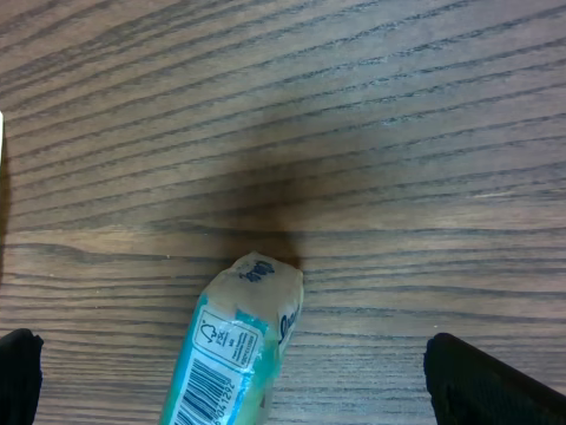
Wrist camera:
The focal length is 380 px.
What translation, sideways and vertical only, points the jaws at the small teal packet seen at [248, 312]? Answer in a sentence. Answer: The sideways and vertical offset from the gripper's axis to the small teal packet is 0.1 cm right and 0.5 cm up.
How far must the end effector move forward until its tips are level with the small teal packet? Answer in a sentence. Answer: The approach depth from the fingertips to the small teal packet is about 0.8 cm.
